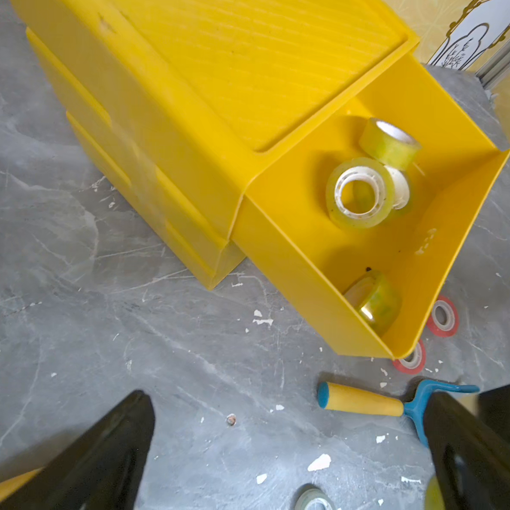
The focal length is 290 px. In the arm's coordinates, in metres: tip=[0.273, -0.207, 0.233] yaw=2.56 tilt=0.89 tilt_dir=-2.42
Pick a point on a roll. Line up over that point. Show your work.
Roll: pixel (387, 142)
Going straight down, the gripper lands at: (215, 380)
Offset right in the image ≈ 0.098 m
Offset up in the image ≈ 0.162 m
Image right, in the arm's axes = (cos(yaw), sin(yaw)) = (cos(2.56), sin(2.56)) = (-0.836, 0.549)
Image up, in the arm's axes = (-sin(yaw), cos(yaw)) = (-0.549, -0.836)
Move = offset right · image right + offset up · image up = 0.098 · (-0.836, 0.549) + 0.162 · (-0.549, -0.836) = (-0.171, -0.082) m
New position = tip + move = (0.273, -0.207) + (-0.171, -0.082) = (0.102, -0.289) m
Distance to move = √((-0.171)² + (-0.082)²) = 0.190 m
Lined up before moving (within 0.02 m)? 0.190 ≥ 0.02, so no
